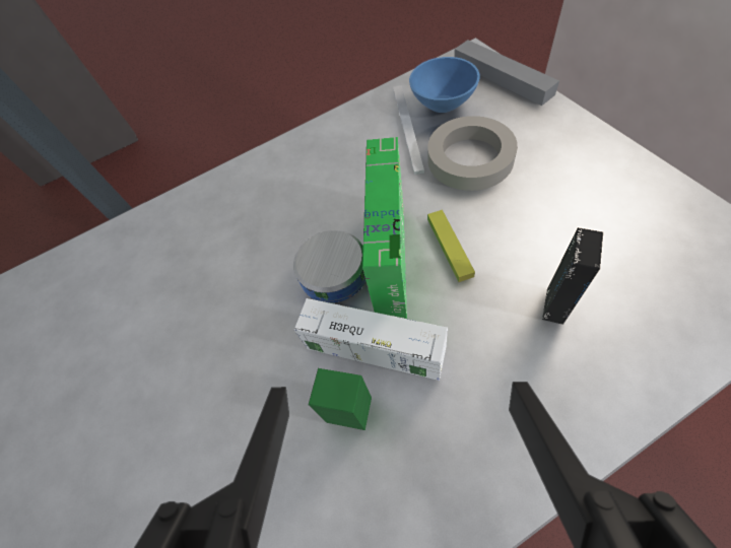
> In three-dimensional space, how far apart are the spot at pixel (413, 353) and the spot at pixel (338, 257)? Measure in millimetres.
150
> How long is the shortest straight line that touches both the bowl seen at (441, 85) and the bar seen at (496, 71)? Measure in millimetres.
42
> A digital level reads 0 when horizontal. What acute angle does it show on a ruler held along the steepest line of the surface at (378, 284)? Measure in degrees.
90
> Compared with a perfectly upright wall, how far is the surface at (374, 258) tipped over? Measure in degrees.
90
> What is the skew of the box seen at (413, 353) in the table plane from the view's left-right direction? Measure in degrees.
16
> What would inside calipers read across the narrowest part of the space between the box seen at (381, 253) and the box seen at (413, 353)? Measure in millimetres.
12
